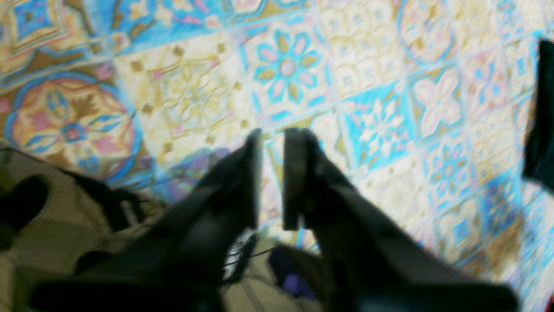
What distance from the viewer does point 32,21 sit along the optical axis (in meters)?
0.16

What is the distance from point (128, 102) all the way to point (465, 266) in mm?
455

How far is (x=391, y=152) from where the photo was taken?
10.63 inches

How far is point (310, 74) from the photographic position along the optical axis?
229mm

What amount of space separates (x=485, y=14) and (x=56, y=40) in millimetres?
458

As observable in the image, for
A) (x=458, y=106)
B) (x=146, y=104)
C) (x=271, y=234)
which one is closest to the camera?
(x=146, y=104)

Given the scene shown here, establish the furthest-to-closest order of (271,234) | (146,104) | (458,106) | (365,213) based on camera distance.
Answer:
1. (458,106)
2. (271,234)
3. (146,104)
4. (365,213)

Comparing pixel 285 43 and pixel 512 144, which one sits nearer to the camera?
pixel 285 43

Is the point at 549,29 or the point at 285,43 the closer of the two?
the point at 285,43

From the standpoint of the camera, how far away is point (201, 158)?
20.4 cm

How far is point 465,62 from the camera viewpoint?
11.64 inches

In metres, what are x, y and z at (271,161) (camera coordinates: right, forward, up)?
(-0.009, 0.225, -0.003)

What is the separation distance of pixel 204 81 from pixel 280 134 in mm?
81

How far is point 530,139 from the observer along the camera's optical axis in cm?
35.8

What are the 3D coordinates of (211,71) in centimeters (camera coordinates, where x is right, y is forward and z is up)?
(-5.9, 20.0, 7.3)

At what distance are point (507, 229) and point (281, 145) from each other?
0.39m

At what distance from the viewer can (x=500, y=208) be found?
0.35 meters

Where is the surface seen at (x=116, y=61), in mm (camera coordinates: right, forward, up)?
(-126, 178, 74)

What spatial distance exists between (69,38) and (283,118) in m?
0.17

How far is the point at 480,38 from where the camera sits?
11.84 inches

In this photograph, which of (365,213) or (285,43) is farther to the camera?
(285,43)

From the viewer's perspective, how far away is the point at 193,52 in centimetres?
19.4

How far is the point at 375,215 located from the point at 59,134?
221 mm
